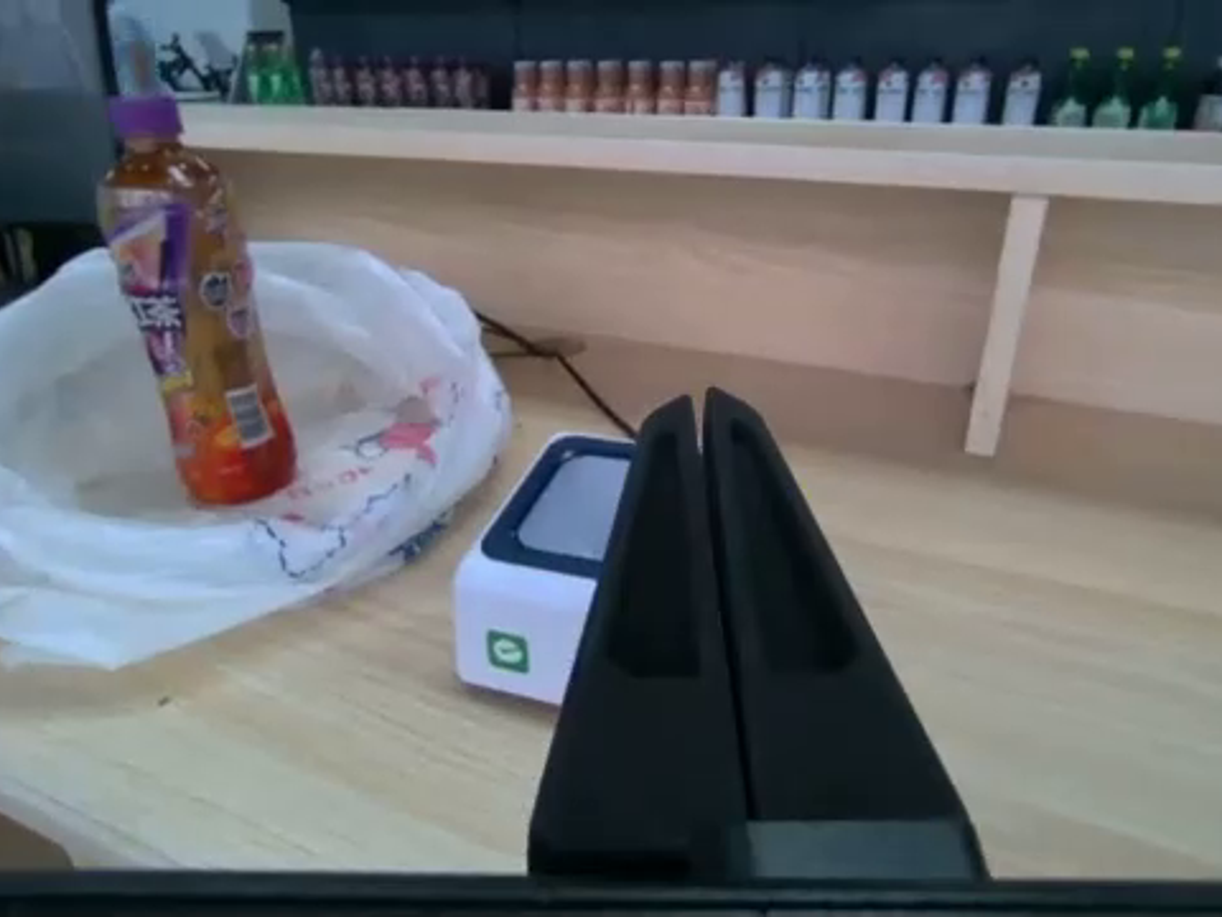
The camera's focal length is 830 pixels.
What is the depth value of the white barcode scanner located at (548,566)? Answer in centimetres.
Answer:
34.0 centimetres
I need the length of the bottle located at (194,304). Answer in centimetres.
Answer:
22.5 centimetres
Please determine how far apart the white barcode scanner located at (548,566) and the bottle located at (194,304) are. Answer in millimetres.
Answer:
258 millimetres
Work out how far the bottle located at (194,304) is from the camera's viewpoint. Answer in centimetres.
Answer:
44.1 centimetres
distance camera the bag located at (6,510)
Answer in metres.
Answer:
0.404 metres
